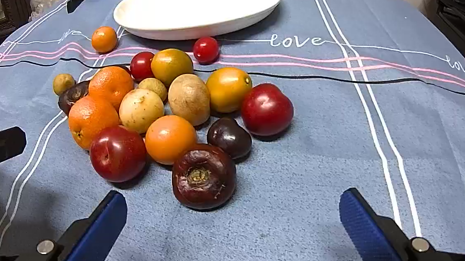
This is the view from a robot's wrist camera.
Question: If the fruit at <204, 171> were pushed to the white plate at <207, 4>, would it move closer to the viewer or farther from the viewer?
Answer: farther

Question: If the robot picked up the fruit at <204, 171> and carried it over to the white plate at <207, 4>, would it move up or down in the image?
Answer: up

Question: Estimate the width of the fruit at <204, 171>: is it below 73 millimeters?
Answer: yes

